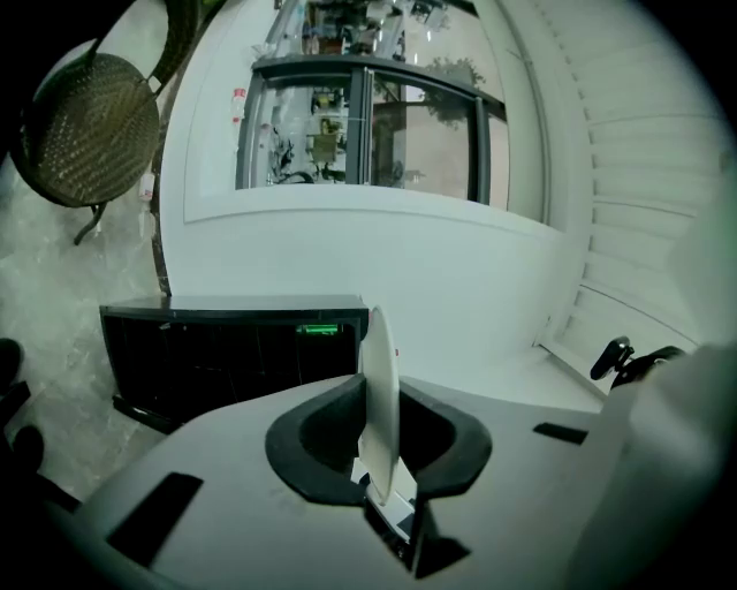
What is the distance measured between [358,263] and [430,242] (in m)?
0.321

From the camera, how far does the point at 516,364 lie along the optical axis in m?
1.071

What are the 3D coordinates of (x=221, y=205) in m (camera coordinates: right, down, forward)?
(-0.580, -0.335, 0.507)

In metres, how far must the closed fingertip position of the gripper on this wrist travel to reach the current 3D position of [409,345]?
0.804

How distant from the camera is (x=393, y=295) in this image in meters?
0.759

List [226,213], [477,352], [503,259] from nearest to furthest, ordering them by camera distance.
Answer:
[226,213] < [503,259] < [477,352]

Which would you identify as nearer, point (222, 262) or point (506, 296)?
point (222, 262)

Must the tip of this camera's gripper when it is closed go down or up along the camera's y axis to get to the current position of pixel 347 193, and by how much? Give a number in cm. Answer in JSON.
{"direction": "up", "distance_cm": 41.8}

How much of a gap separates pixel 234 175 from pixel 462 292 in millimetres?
1328

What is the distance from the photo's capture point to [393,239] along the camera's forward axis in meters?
0.684

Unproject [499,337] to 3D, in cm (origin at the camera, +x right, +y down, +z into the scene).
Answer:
(87.1, 30.8, 102.0)

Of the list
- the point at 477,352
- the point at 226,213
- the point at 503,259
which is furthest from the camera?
the point at 477,352

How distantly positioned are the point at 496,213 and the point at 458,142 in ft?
1.949

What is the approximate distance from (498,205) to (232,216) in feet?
4.855

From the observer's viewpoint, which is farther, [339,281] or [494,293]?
[494,293]

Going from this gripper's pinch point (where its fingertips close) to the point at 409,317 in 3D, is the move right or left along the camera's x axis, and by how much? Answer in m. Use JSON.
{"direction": "right", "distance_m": 0.170}

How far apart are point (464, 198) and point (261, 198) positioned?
1.153 m

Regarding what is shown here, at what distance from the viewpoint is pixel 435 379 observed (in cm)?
99.4

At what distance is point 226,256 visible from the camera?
0.572m

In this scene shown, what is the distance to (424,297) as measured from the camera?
2.607ft

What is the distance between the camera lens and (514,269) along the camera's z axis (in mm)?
863

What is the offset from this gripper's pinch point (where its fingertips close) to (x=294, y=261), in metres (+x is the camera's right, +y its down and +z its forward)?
(-0.309, -0.174, 0.525)

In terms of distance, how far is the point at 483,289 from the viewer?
2.811 feet

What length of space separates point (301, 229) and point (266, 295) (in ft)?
0.988

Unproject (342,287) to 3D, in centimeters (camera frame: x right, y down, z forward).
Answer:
(-12.0, -1.9, 70.4)

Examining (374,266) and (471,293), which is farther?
(471,293)

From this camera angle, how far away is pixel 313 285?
2.227ft
